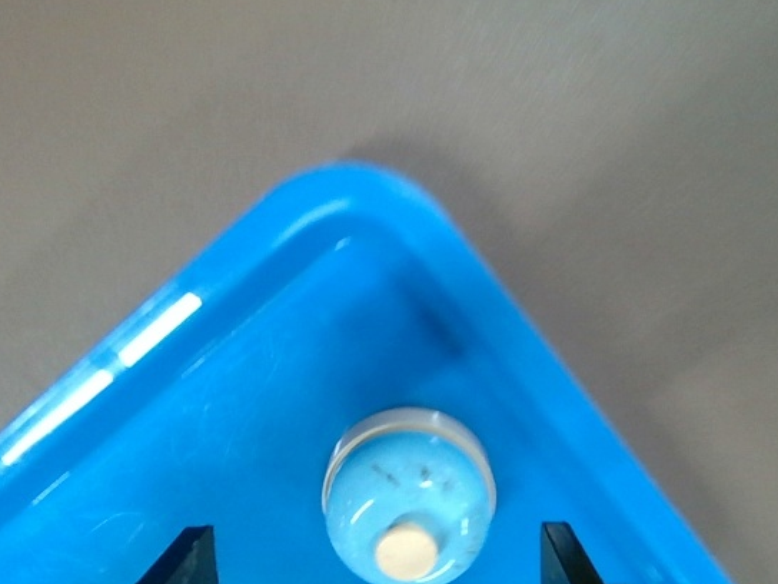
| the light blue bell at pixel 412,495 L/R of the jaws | Right |
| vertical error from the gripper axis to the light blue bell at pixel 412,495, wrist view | Up by 0.4 cm |
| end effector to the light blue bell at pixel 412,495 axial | 1.9 cm |
